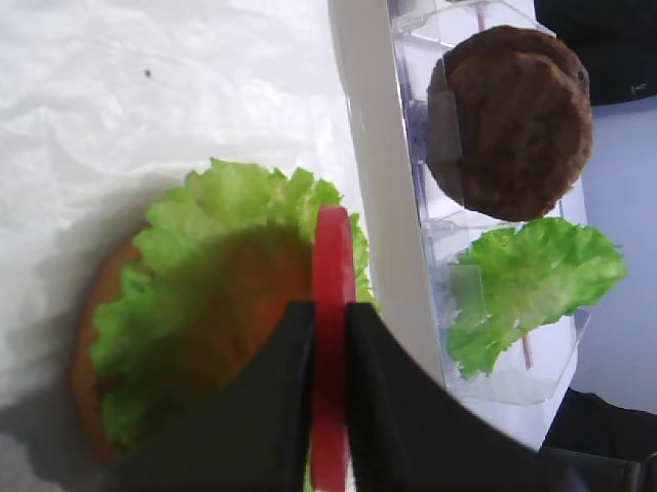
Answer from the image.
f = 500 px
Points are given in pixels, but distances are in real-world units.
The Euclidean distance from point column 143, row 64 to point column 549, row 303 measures 25.9 cm.
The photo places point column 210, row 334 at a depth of 14.5 cm.
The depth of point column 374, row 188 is 24.8 cm.
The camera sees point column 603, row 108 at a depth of 155.0 cm.
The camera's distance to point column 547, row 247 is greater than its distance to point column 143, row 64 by 14.1 cm.
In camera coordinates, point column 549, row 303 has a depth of 30.3 cm.
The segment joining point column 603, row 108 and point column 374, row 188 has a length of 157.1 cm.
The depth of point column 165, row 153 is 15.9 cm.
